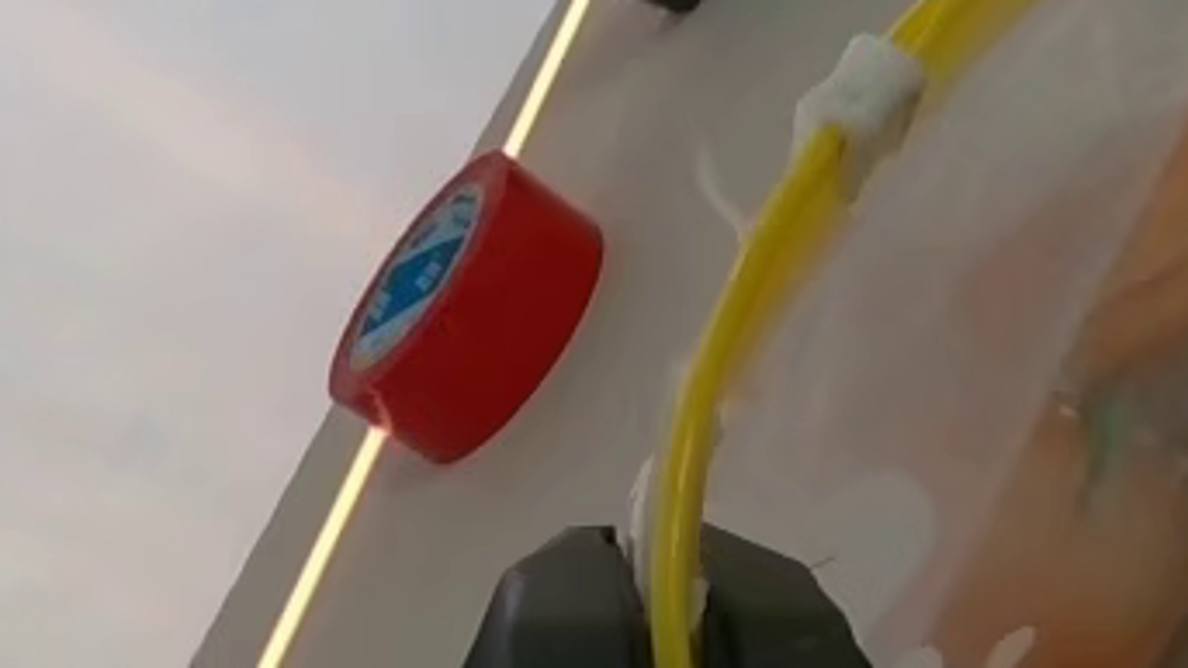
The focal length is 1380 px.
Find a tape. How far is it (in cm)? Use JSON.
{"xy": [469, 306], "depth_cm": 45.5}
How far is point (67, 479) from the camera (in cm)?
78.9
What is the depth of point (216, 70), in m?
0.816
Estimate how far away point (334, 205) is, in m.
0.848
